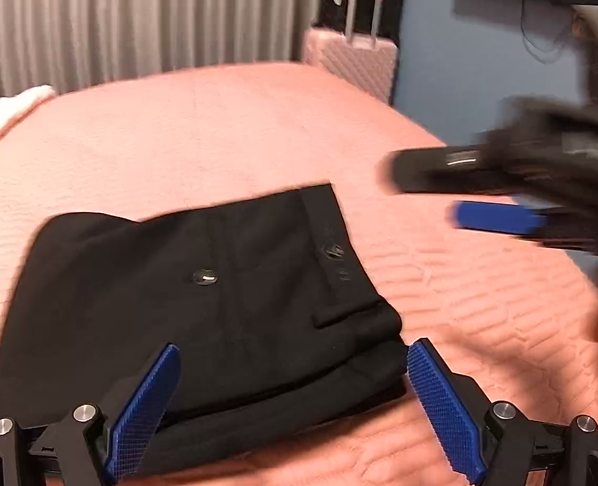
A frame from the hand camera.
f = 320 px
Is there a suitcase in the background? Yes, there is a suitcase in the background.
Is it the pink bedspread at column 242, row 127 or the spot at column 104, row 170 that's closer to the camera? the spot at column 104, row 170
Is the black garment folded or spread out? The black garment is folded.
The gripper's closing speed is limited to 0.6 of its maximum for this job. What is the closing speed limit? 0.6 of maximum
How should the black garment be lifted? Grip all layers gently, keeping it level.
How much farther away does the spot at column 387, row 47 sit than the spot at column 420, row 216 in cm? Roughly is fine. 87 cm
